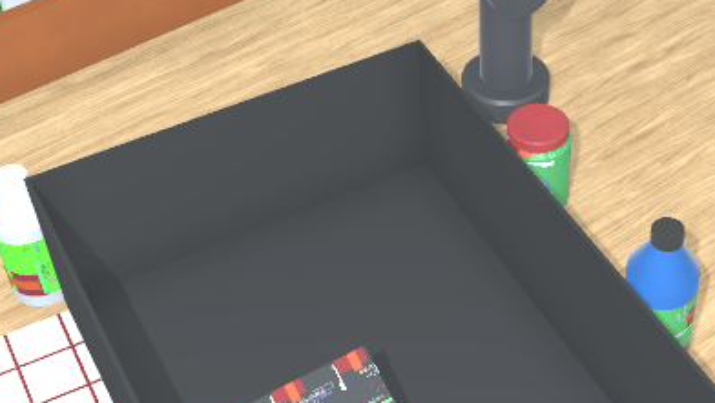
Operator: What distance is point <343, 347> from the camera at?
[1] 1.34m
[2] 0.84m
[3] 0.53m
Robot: [1] 1.34m
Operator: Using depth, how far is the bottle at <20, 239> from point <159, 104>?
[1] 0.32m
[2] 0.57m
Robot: [1] 0.32m
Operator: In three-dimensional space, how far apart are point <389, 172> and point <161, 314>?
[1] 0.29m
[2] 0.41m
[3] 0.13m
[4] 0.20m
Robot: [1] 0.29m
